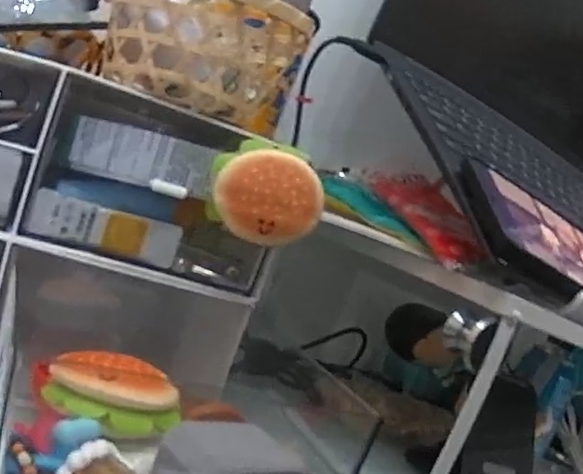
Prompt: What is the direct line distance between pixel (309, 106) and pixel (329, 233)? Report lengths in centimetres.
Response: Best guess: 13 centimetres.

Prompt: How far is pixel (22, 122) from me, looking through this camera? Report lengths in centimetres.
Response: Roughly 29 centimetres.

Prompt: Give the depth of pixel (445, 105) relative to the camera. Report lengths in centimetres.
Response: Around 44 centimetres.

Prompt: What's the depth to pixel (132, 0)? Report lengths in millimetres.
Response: About 300 millimetres.

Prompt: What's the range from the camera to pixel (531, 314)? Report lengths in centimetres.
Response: About 31 centimetres.

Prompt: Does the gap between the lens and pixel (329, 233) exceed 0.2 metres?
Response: Yes.

